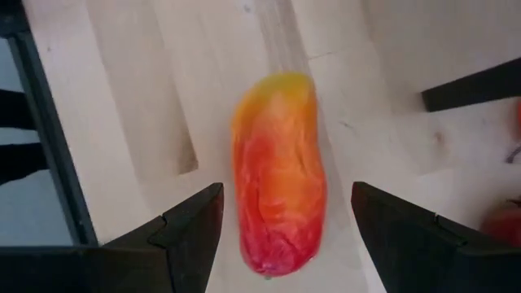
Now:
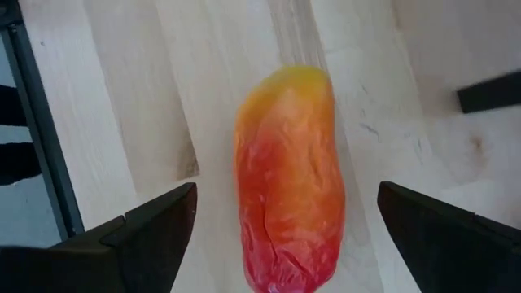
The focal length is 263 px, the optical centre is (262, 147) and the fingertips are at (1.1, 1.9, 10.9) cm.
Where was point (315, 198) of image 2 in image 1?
[301, 185]
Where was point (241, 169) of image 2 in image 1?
[237, 162]
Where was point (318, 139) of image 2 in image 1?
[302, 136]
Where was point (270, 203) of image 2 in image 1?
[263, 190]
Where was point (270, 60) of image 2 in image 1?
[260, 66]
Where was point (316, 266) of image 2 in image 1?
[303, 242]
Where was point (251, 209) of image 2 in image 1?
[247, 196]
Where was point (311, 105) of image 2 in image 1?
[296, 106]
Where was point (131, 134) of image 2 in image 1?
[135, 133]
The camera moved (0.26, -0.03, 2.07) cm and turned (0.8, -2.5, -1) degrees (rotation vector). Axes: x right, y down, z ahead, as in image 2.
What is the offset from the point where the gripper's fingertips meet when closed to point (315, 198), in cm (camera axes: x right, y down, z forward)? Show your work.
In image 1: (301, 185)
Lens distortion: small
Without the rotation = (301, 185) rotated by (-0.8, 2.5, 1) degrees = (312, 190)
Shift in y = 190 - 198 = -8 px, too small to triangulate
Depth by eye ≈ 11.4 cm
Right of the camera = (x - centre x) × depth / focal length = (315 - 262) × 11.4 / 263 = 2.3 cm
Down from the camera = (y - centre y) × depth / focal length = (198 - 147) × 11.4 / 263 = 2.2 cm
From the fingertips = (right, down, depth) - fingertips = (2.3, 2.2, 11.4) - (1.1, 1.9, 10.9) = (1.2, 0.3, 0.5) cm
Between the fingers? yes
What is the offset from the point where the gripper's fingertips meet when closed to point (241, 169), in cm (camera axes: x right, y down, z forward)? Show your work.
In image 1: (237, 162)
Lens distortion: small
Without the rotation = (237, 162) rotated by (-0.8, 2.5, 1) degrees = (248, 165)
Shift in x = 248 - 241 = 7 px, too small to triangulate
Depth by eye ≈ 12.3 cm
Right of the camera = (x - centre x) × depth / focal length = (241 - 262) × 12.3 / 263 = -1.0 cm
Down from the camera = (y - centre y) × depth / focal length = (169 - 147) × 12.3 / 263 = 1.0 cm
From the fingertips = (right, down, depth) - fingertips = (-1.0, 1.0, 12.3) - (1.1, 1.9, 10.9) = (-2.1, -0.9, 1.4) cm
Between the fingers? no
